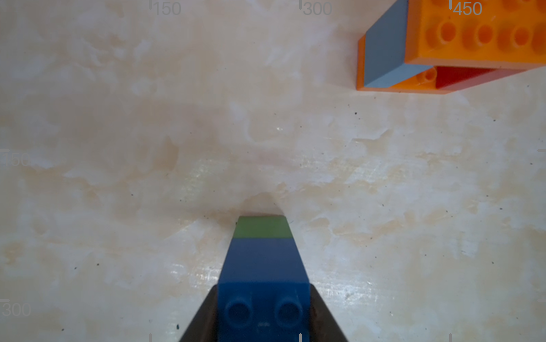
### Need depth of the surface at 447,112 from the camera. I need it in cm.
roughly 16.3 cm

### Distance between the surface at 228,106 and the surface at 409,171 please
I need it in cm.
roughly 13.0 cm

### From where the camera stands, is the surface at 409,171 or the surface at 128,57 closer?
the surface at 128,57

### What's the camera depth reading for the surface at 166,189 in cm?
roughly 14.8 cm

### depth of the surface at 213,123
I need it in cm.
roughly 14.7 cm

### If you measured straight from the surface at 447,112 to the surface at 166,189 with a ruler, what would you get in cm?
roughly 19.7 cm

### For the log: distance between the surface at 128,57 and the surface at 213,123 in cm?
roughly 6.5 cm

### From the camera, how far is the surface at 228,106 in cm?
roughly 14.8 cm

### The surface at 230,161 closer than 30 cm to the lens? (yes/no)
yes

